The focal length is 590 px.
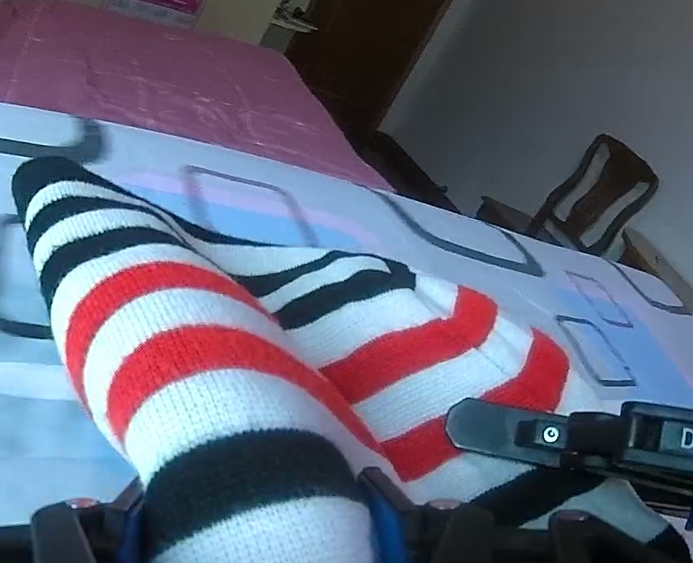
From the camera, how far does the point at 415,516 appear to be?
0.360 feet

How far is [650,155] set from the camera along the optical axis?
7.643ft

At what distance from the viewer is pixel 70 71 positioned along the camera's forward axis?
1.12 metres

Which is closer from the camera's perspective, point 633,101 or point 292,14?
point 633,101

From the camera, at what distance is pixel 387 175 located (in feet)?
10.85

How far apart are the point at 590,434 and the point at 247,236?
13.05 inches

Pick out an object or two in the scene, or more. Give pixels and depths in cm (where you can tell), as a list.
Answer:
- pink cover (45, 40): 124.2 cm
- wooden chair (597, 198): 250.7 cm
- small knitted garment (203, 348)

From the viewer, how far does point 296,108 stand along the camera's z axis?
1.61 metres

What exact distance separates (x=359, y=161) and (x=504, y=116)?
1.86 meters

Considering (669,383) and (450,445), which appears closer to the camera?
(450,445)

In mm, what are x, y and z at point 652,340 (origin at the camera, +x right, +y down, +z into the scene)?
(475, 78, 814)

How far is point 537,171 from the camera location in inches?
111.52

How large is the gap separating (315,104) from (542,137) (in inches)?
61.37

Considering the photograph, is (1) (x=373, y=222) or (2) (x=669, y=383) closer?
(1) (x=373, y=222)

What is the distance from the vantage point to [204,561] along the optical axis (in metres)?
0.10

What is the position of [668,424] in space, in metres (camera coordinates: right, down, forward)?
(0.096, 0.039, 0.150)

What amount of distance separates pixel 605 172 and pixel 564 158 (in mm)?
259

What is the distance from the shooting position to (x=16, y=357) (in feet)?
0.81
